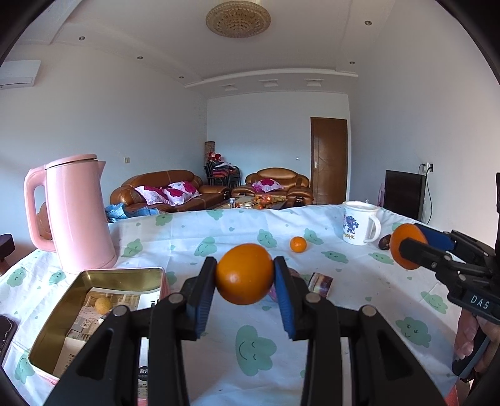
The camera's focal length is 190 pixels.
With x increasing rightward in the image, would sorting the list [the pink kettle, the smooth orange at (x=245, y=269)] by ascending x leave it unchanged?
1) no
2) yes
2) yes
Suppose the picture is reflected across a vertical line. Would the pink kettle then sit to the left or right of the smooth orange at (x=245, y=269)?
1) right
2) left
1) right
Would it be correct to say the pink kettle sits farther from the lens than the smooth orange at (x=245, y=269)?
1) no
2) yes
2) yes
